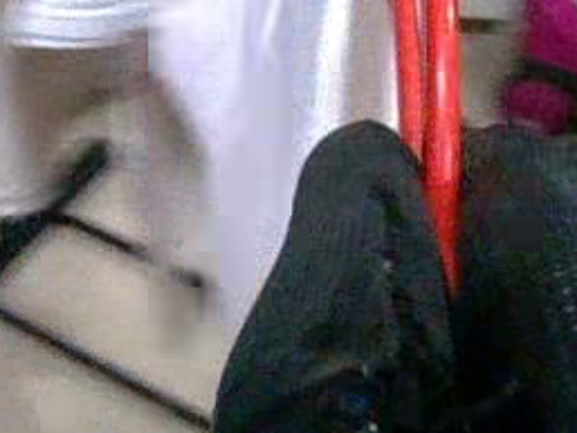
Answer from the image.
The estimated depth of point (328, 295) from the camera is 6.4 centimetres.
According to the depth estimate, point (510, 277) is 6.8 centimetres from the camera.
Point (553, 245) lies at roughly 6.9 centimetres from the camera.
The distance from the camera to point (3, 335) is 103.9 centimetres.
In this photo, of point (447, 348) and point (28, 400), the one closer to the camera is point (447, 348).
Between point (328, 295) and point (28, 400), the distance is 97.8 centimetres.
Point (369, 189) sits 7.3 centimetres from the camera.
